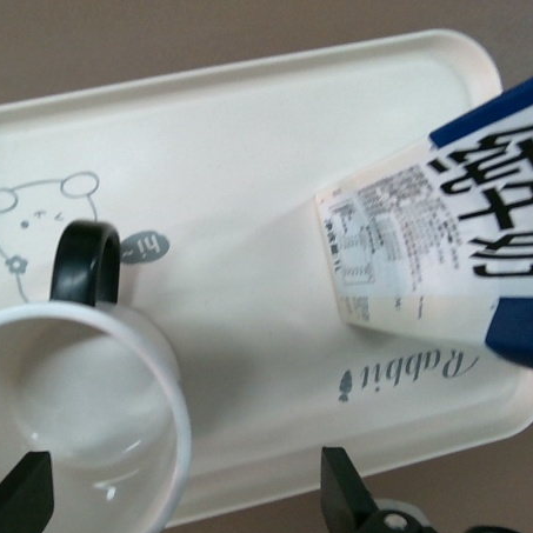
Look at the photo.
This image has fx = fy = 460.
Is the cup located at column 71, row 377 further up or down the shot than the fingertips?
up
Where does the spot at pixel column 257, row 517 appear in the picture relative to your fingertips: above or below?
below
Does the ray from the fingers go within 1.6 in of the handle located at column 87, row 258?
no
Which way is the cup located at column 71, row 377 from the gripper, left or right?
left
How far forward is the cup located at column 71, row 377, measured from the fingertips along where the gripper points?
6.8 cm
